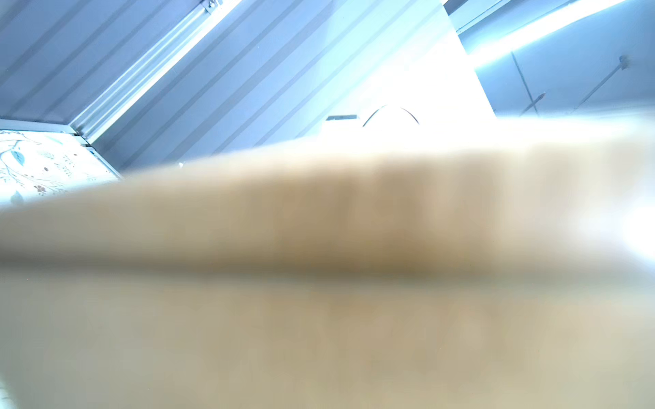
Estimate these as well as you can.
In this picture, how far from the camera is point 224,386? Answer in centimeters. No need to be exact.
Estimated at 6 cm.
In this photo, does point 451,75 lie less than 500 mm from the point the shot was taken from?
no
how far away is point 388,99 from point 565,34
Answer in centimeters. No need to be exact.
They're about 256 cm apart.
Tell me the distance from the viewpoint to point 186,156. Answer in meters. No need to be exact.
Roughly 0.63 m.
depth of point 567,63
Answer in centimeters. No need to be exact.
I'd estimate 209 cm.
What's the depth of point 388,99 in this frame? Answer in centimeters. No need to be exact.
67 cm, roughly.
